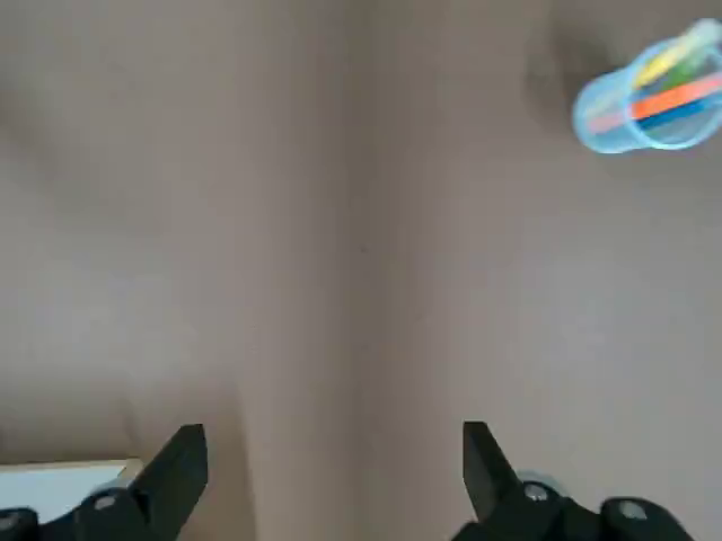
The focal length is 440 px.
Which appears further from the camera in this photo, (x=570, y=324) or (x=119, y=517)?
(x=570, y=324)

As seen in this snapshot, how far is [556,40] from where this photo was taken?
0.45 metres

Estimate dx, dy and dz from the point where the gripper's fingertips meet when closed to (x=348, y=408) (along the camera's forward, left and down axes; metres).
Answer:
(0.373, 0.009, 0.111)

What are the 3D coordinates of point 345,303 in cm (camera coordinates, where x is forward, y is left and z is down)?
(50.5, 1.9, 3.6)

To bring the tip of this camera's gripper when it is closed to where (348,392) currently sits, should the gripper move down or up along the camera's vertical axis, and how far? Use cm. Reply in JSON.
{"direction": "down", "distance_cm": 9.0}

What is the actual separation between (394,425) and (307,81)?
0.41 m

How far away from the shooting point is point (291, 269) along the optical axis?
1.636 ft

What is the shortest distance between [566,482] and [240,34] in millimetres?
647

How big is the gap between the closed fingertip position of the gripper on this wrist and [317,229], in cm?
35.2

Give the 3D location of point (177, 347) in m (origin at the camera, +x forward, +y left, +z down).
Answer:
(0.519, 0.220, 0.090)

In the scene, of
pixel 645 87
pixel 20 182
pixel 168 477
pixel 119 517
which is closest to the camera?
pixel 119 517

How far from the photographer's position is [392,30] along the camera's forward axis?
450 millimetres

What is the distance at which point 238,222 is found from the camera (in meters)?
0.49

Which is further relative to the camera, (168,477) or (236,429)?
(236,429)

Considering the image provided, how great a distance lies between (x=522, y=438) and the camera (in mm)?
533

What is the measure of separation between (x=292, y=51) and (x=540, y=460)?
1.828 ft

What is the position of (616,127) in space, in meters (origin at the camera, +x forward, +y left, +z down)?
(0.397, -0.232, -0.133)

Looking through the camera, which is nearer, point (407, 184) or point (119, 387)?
point (407, 184)

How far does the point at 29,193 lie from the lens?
0.49 m

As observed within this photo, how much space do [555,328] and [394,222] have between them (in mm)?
226

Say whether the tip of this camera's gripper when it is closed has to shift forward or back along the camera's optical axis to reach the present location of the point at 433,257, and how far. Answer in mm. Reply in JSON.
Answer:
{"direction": "forward", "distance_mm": 338}

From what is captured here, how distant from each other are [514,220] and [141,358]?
0.47 metres

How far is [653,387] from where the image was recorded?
1.700 ft

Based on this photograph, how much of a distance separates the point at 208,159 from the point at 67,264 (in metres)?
0.21

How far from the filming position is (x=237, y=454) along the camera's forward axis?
0.54 metres

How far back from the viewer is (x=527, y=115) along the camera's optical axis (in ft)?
1.52

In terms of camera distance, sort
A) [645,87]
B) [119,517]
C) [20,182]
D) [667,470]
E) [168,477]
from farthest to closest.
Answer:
[667,470], [20,182], [645,87], [168,477], [119,517]
